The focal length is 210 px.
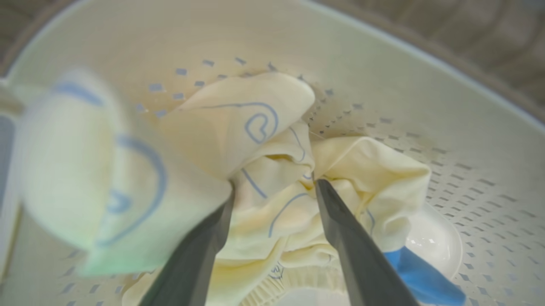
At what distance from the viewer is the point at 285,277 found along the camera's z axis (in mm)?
175

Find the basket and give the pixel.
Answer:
[425, 84]

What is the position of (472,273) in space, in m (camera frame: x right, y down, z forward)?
(0.180, 0.114, 0.175)

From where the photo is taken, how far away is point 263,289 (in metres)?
0.171

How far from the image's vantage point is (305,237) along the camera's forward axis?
0.142 metres

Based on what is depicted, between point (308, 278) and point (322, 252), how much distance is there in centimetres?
2.7

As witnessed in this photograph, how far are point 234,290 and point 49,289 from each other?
0.337 feet

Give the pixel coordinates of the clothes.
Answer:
(256,127)

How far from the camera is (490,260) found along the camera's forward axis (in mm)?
160

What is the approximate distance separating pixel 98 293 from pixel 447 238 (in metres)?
0.301

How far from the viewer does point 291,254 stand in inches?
6.31

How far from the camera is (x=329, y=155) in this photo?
141 mm

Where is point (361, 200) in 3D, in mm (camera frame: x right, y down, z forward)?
(57, 35, 133)

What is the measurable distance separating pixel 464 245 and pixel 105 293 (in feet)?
0.985

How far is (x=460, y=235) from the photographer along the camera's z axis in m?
0.190

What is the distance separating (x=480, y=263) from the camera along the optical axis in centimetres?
16.9
